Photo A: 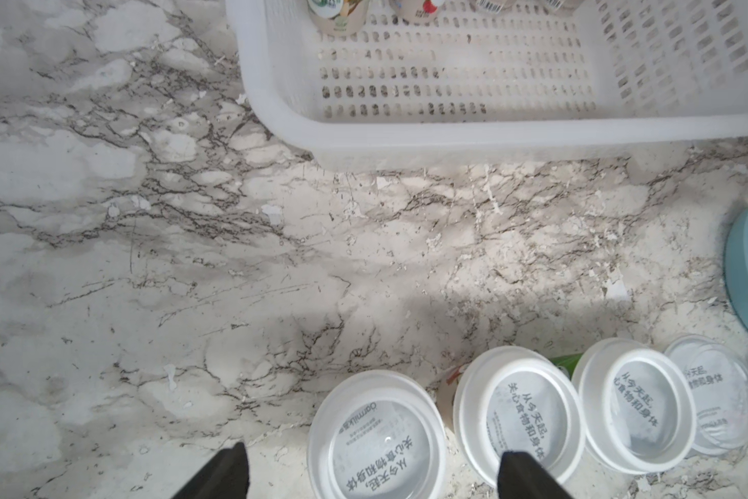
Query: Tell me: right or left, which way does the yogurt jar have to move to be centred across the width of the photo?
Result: Left
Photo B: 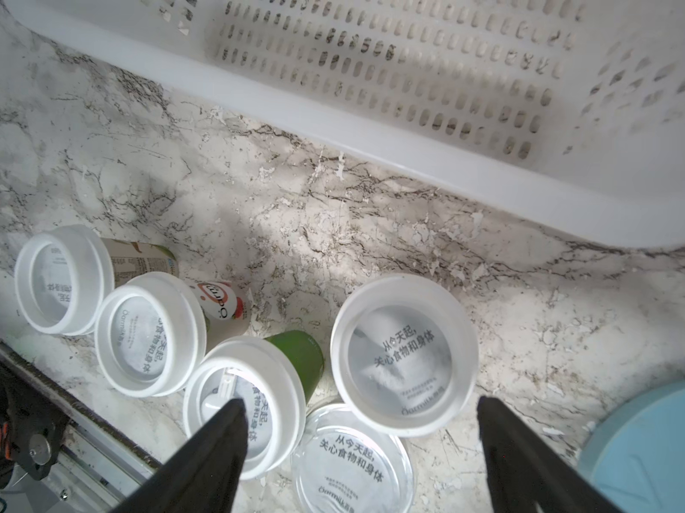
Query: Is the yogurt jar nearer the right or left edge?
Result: Left
